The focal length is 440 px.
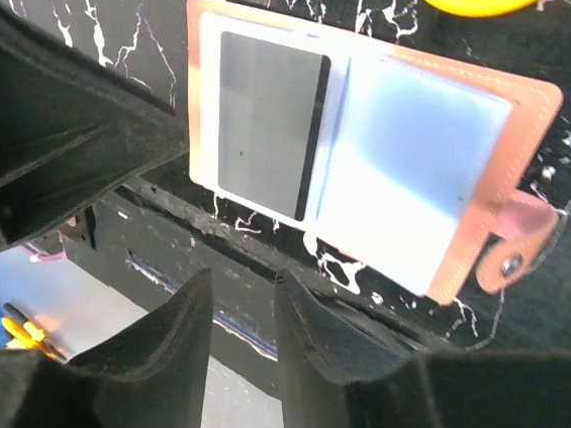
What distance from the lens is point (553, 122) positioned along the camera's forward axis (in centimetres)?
15.9

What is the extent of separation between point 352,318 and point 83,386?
0.777 feet

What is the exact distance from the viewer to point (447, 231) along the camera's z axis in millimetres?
183

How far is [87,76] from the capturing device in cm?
13.5

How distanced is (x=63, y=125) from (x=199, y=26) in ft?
0.33

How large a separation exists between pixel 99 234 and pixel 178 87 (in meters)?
0.20

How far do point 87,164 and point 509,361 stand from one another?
14.9cm

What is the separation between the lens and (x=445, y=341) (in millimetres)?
232

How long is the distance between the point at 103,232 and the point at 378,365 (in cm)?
35.2

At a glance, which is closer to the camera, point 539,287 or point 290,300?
point 290,300

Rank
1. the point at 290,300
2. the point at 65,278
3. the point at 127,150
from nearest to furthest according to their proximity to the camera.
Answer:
the point at 290,300 < the point at 127,150 < the point at 65,278

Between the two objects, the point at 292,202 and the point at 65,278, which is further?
the point at 65,278

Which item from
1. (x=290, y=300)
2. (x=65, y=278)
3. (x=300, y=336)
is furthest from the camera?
(x=65, y=278)

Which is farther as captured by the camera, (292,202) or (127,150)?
(292,202)

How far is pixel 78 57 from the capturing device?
0.14 meters

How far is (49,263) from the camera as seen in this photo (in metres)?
0.48

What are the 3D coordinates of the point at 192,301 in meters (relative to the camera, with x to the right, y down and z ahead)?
(-0.023, 0.021, 0.105)

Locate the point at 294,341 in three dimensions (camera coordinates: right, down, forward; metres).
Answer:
(0.002, 0.025, 0.087)

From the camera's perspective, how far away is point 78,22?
0.26m

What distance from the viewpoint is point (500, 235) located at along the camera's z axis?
18.4cm

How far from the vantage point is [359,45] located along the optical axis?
0.576 ft

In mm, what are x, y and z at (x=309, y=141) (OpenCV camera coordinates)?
(10, -32, 200)

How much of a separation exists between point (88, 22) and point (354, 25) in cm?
16.9
